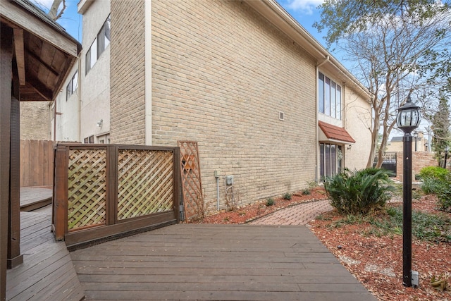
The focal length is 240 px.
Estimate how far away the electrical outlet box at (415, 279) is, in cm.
262.9
